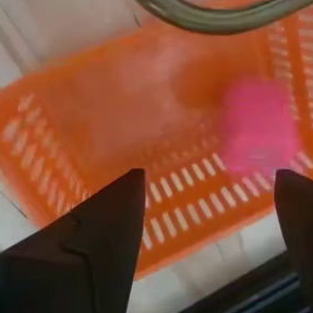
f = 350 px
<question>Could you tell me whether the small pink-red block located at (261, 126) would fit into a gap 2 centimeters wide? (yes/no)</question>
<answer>No.</answer>
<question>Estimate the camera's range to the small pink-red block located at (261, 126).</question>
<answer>The camera is 0.194 meters from the small pink-red block located at (261, 126).</answer>
